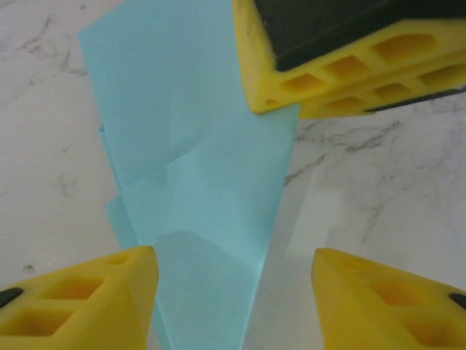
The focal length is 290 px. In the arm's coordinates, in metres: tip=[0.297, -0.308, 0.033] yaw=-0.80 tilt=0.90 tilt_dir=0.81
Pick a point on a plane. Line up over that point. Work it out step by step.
Plane: at (196, 182)
Where the gripper would land: (237, 266)
Gap right in the picture ≈ -0.017 m
Gap up in the picture ≈ 0.033 m
Picture right, in the arm's axes = (cos(yaw), sin(yaw)) = (cos(-0.80), sin(-0.80)) = (0.697, -0.717)
Picture up, in the arm's axes = (-sin(yaw), cos(yaw)) = (0.717, 0.697)
Move = gap right * picture right + gap up * picture up = -0.017 * (0.697, -0.717) + 0.033 * (0.717, 0.697) = (0.012, 0.035) m
Goal = tip + move = (0.297, -0.308) + (0.012, 0.035) = (0.309, -0.273) m
Length of the move = sqrt(0.012^2 + 0.035^2) = 0.037 m
Already lined up (within 0.02 m)? 0.037 >= 0.02, so no
